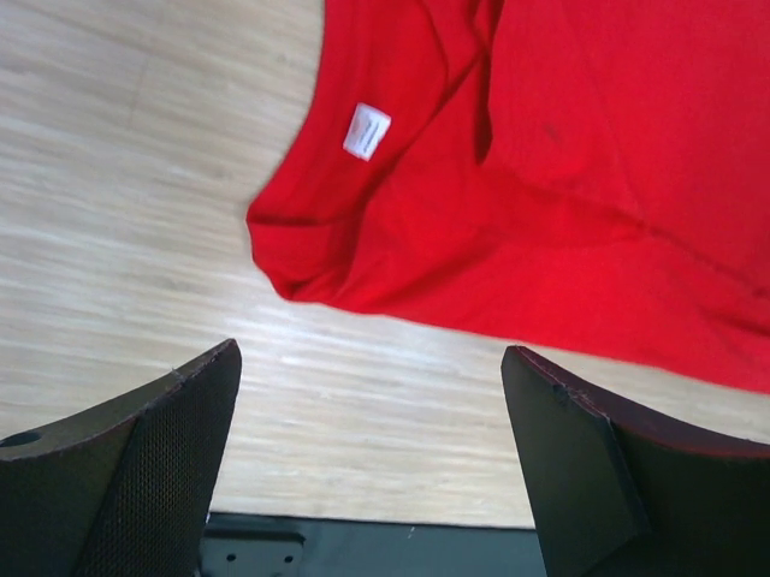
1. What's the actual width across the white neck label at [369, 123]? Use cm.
1.9cm
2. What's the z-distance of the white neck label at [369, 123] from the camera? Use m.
0.259m
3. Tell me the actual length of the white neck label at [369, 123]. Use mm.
27mm
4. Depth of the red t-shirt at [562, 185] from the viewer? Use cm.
31.2cm
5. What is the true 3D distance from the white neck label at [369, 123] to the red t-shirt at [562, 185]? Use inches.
5.4in
